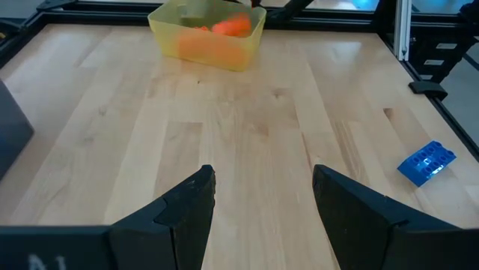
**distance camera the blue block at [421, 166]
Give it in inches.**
11.4 inches

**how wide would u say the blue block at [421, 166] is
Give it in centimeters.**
3.1 centimeters

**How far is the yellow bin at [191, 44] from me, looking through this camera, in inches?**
16.1 inches

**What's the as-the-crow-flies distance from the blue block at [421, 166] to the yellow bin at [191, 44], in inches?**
14.8 inches

